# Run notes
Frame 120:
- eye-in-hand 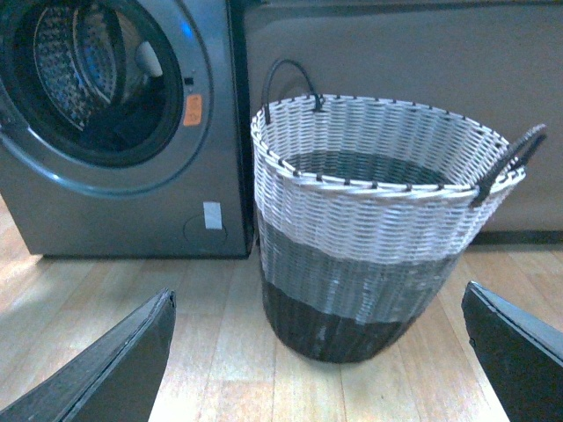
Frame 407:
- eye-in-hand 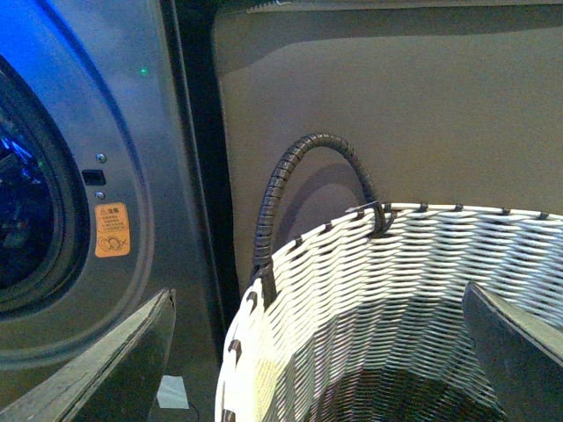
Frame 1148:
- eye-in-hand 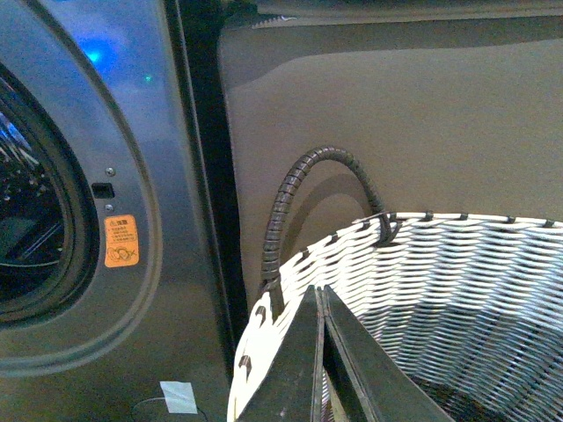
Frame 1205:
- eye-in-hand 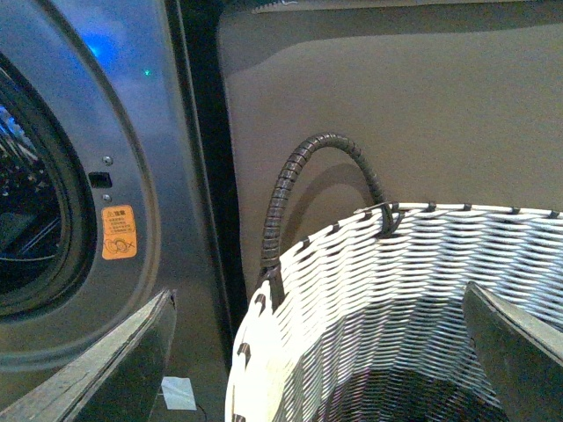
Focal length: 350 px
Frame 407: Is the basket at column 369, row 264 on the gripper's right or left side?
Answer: right
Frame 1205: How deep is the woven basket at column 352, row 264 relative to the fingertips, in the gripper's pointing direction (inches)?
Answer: 7.3
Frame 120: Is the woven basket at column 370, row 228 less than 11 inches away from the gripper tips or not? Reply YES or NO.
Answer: NO
